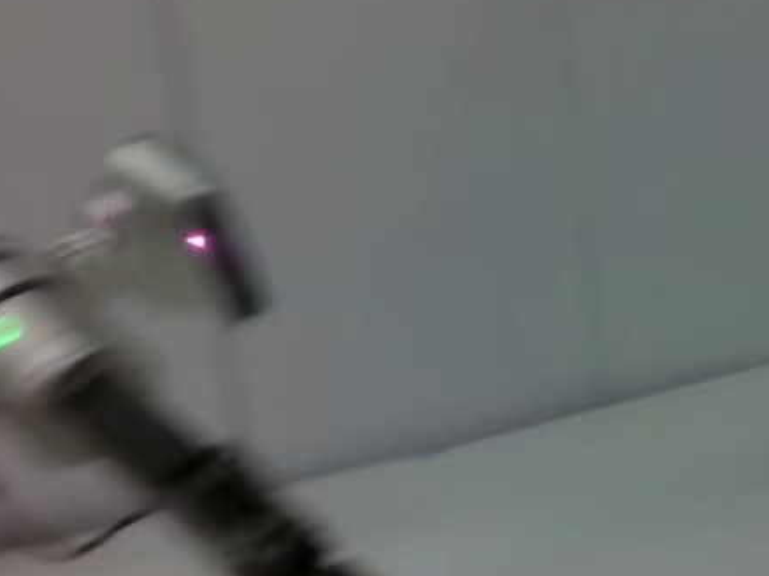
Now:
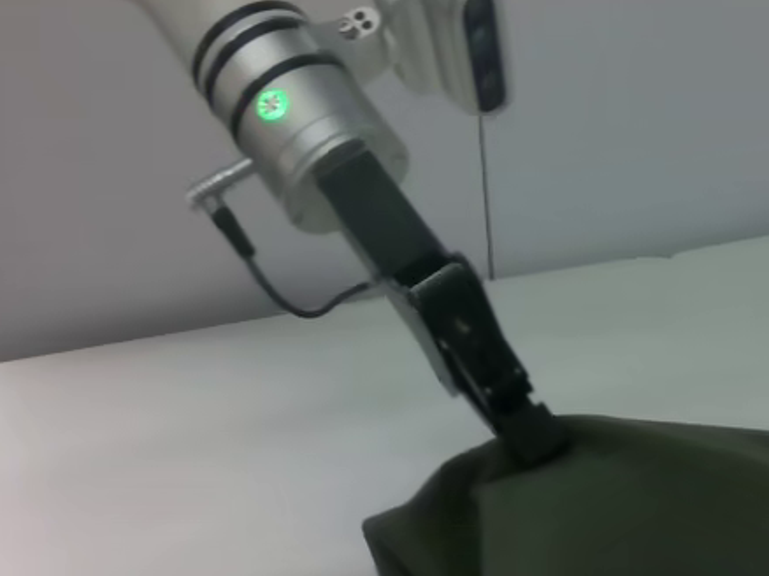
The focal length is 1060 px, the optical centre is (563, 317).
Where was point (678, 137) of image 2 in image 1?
[443, 335]
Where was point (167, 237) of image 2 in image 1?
out of view
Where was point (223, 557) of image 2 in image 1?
out of view
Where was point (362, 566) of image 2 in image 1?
out of view
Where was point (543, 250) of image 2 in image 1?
[310, 457]
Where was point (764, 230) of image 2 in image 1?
[536, 421]
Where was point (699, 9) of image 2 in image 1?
[455, 214]
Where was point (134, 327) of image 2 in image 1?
out of view
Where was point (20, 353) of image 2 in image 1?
out of view
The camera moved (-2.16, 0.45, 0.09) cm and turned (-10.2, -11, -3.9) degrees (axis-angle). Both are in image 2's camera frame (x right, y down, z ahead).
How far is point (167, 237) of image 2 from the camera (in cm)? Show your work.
Same point in image 1: out of view, so can't triangulate
Estimated depth ≈ 82.7 cm
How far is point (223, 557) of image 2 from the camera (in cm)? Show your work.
Same point in image 1: out of view, so can't triangulate
Estimated depth ≈ 49.0 cm
